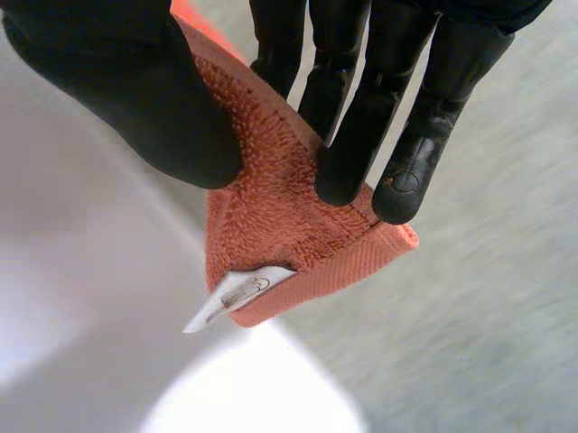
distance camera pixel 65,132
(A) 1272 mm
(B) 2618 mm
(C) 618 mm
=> C
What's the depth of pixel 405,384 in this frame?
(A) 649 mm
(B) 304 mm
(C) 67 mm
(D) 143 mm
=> A
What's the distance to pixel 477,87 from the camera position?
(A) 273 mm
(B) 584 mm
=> B
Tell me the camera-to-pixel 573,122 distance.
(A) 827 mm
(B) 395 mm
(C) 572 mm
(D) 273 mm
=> C
